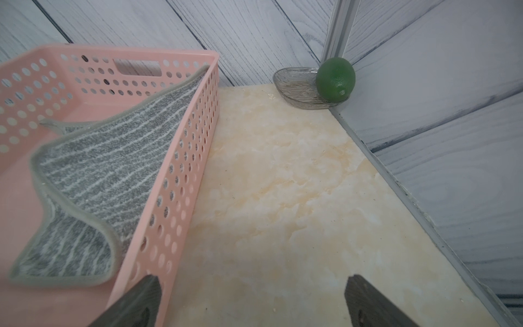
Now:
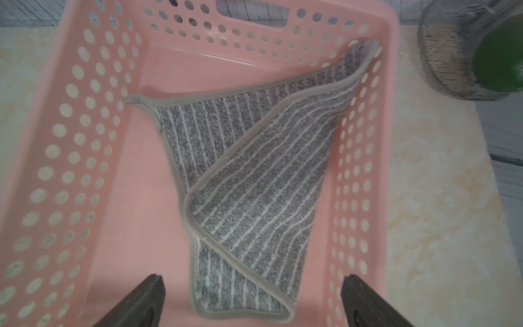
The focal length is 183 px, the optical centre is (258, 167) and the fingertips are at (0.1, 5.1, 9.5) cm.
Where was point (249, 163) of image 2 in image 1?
[116, 139]
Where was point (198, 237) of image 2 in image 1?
[51, 201]
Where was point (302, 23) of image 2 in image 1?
[169, 69]
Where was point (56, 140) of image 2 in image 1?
out of view
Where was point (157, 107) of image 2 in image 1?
[66, 127]
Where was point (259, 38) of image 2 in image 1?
[149, 85]
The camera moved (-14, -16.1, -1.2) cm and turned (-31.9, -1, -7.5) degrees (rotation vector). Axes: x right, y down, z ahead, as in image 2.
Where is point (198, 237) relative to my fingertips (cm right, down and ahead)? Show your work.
In image 1: (51, 201)
Lens distortion: small
Without the rotation = (51, 201) rotated by (31.9, 1, 7.5) degrees = (42, 65)
Parallax in y = 65 − 237 = -172 px
Pixels from centre = 65 − 167 = -102 px
Depth = (focal length × move down − pixels from centre × move ahead) ÷ parallax = (183 × (-16.1) − (-102) × (-1.2)) ÷ (-172) = (-2946.3 − 122.4) ÷ (-172) = -3068.7 ÷ (-172) = 17.8 cm
Right of the camera ≈ -5.8 cm
Down from the camera ≈ 6.3 cm
Offset = (right, down, depth) − fingertips = (-5.8, 6.3, 17.8) − (0.1, 5.1, 9.5) = (-5.9, 1.2, 8.3) cm
Would closing now pinch that exact spot? no
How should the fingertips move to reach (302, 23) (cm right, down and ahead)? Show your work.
In image 1: (169, 69)
Lens distortion: small
Without the rotation = (169, 69) rotated by (31.9, 1, 7.5) degrees = (138, -174)
Parallax in y = -174 − 23 = -197 px
Pixels from centre = -174 − 167 = -341 px
Depth = (focal length × move down − pixels from centre × move ahead) ÷ parallax = (183 × (-16.1) − (-341) × (-1.2)) ÷ (-197) = (-2946.3 − 409.2) ÷ (-197) = -3355.5 ÷ (-197) = 17.0 cm
Right of the camera ≈ 4.1 cm
Down from the camera ≈ -12.5 cm
Offset = (right, down, depth) − fingertips = (4.1, -12.5, 17.0) − (0.1, 5.1, 9.5) = (4.0, -17.6, 7.5) cm
Would closing now pinch that exact spot? no
